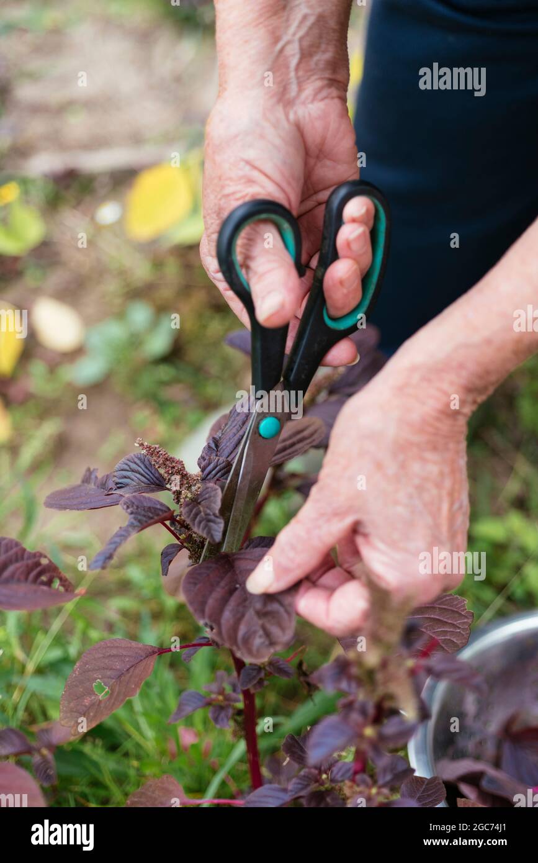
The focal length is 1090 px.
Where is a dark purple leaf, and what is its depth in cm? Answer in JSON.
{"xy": [239, 606], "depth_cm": 51.7}
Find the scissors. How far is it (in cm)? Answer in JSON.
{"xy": [274, 338], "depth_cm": 56.1}
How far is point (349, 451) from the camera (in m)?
0.53
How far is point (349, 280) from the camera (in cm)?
57.3
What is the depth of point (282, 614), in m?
0.51
